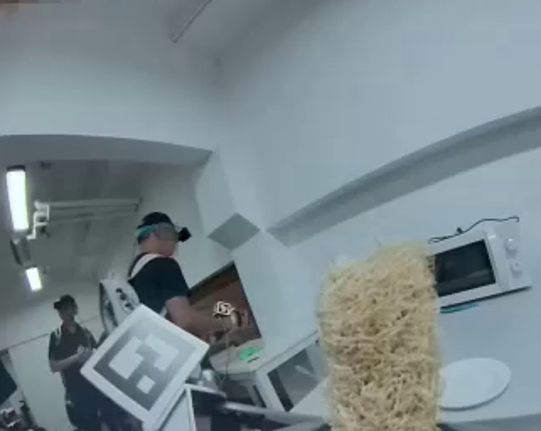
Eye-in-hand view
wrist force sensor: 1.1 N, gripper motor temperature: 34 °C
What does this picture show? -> A tilted view of a white room with a microwave, a white plate, a large block of pale, noodle-like strands up close, and two people in dark shirts and caps near a black-and-white marker.
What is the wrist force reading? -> 1.1 N
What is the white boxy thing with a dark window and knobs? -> A microwave oven
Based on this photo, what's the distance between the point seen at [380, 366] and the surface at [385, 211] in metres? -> 1.40 metres
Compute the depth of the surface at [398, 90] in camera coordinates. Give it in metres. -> 1.22 metres
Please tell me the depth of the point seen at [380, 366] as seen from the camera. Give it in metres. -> 0.08 metres
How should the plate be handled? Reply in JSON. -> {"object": "white plate", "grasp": "pinch the rim", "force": "gentle but firm", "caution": "keep it level and avoid knocking it, as it may break"}
